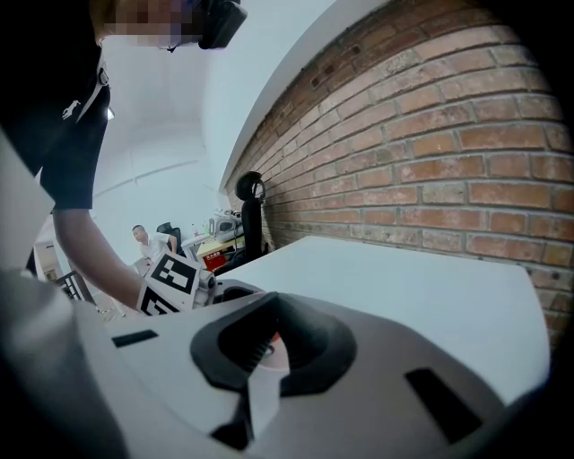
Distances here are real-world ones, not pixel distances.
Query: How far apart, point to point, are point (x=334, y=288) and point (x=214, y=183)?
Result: Around 2.263 meters, point to point.
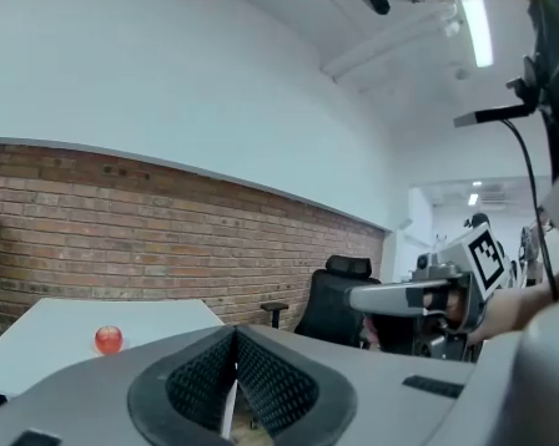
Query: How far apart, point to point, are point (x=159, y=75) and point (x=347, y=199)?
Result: Around 1.589 meters, point to point.
